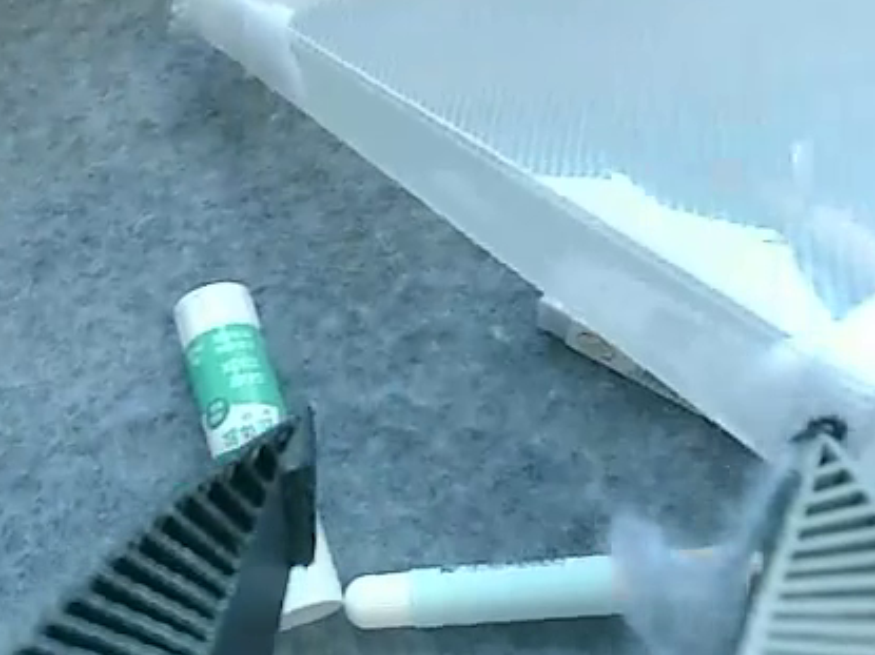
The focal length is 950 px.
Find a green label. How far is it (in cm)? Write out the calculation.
Pixel: (237, 390)
Opposite edges: (195, 399), (273, 373)
Apparent size = sqrt((273 - 195)**2 + (399 - 373)**2) = 82 px
True size ~ 1.9 cm
Distance from the camera = focal length * true size / apparent size = 950 * 1.9 / 82 = 22.0 cm
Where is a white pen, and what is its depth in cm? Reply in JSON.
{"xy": [574, 586], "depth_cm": 19.5}
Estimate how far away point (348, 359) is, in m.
0.238
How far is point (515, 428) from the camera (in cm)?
22.2
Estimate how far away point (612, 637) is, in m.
0.199
